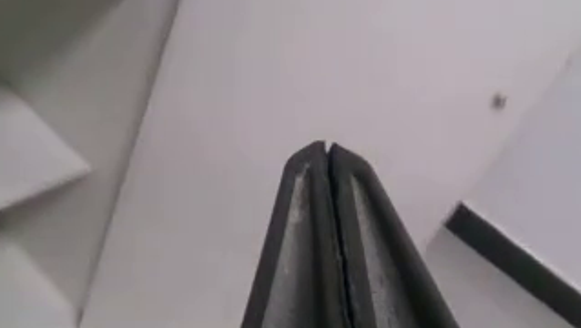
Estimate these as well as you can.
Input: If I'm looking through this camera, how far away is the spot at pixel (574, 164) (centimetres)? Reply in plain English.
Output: The distance from the camera to the spot at pixel (574, 164) is 94.3 cm.
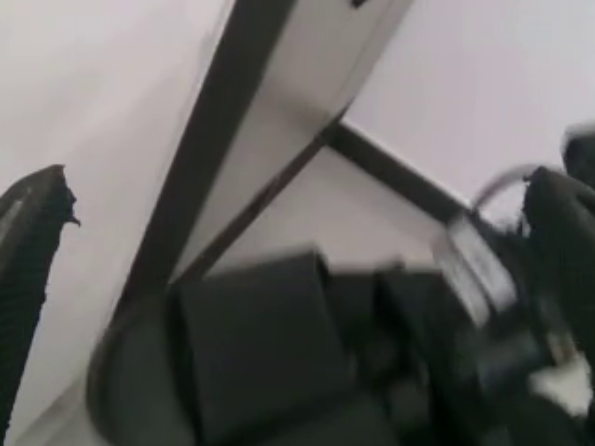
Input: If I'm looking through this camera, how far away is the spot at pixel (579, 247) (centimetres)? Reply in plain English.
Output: The distance from the camera to the spot at pixel (579, 247) is 11.1 cm.
